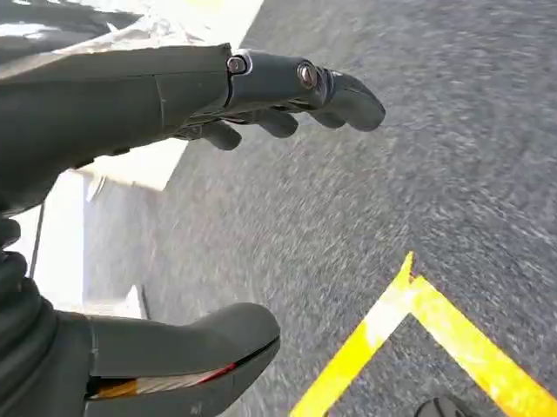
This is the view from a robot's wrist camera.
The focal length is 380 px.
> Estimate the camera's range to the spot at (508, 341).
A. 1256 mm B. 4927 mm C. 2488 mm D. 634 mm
D
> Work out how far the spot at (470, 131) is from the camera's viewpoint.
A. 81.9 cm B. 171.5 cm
A
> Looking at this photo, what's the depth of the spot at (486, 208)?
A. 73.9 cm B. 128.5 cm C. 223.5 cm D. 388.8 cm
A
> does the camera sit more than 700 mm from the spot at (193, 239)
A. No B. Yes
B
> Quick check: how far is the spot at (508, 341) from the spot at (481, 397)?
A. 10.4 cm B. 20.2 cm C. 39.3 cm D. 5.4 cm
A
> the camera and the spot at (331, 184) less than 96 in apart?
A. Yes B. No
A
